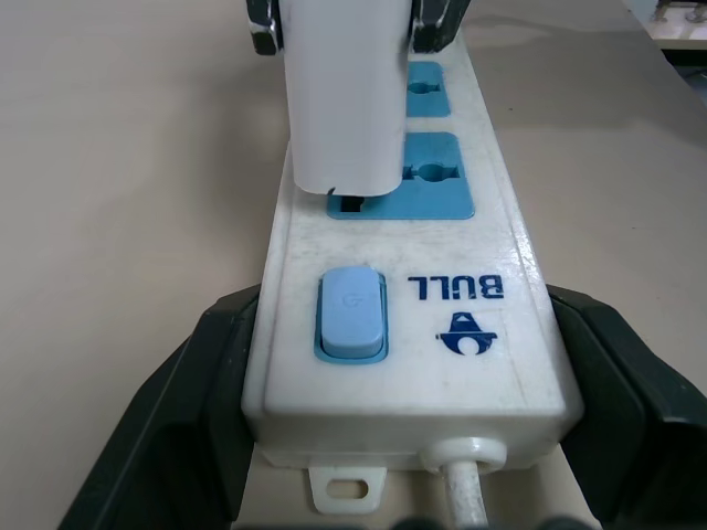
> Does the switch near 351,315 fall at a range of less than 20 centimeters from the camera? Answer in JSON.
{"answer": true}
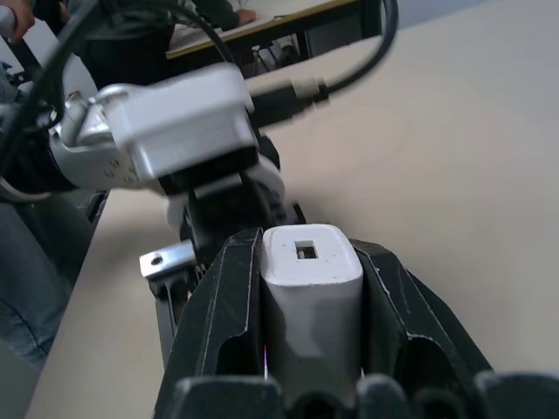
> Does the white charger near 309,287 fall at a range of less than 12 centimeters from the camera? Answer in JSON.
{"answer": true}
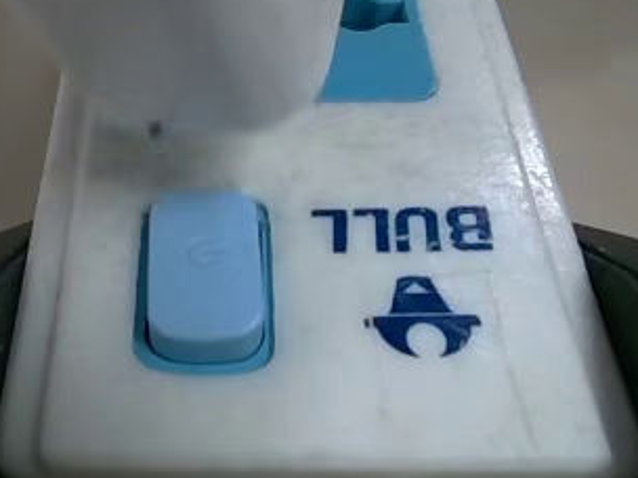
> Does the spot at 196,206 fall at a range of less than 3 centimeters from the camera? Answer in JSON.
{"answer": false}
